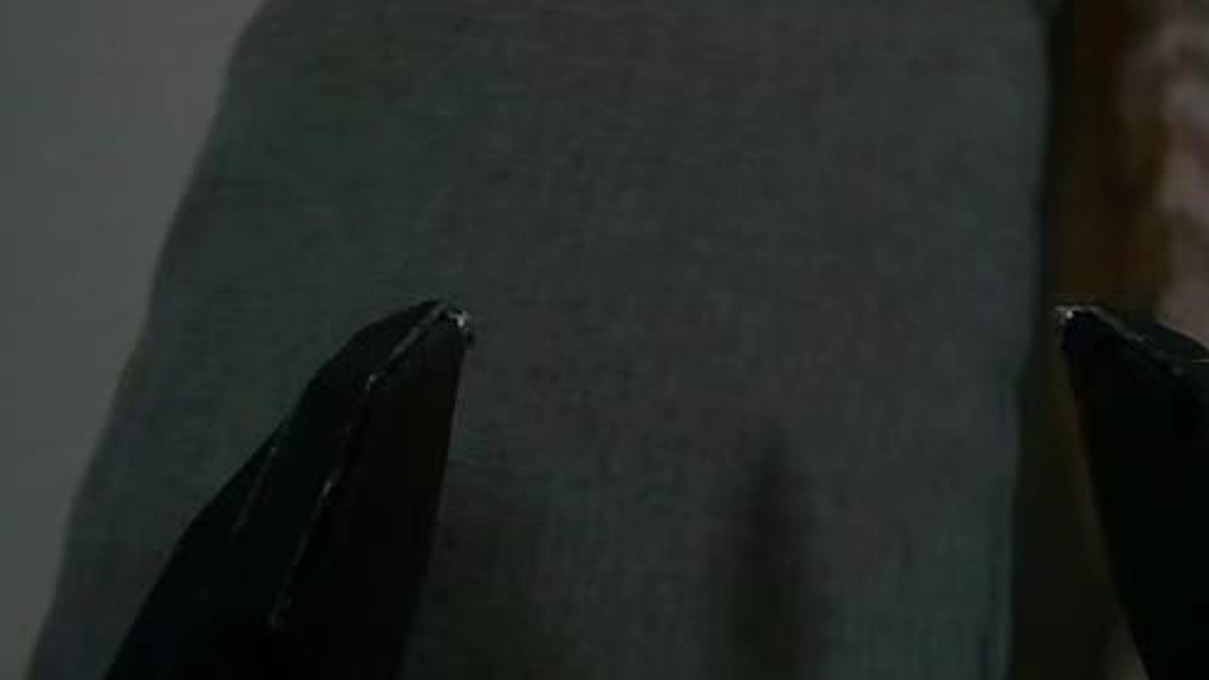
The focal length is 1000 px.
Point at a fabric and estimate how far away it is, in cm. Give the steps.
Pixel: (642, 59)
Endpoints: (173, 235), (1026, 337)
Size in the image = √((1026 − 173)² + (337 − 235)²) = 859 px
Actual size ≈ 21.9 cm
Distance = focal length × actual size ÷ size in the image = 1000 × 21.9 ÷ 859 = 25.5 cm
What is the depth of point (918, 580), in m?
0.217
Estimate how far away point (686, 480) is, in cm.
21.2
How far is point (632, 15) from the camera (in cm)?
25.8
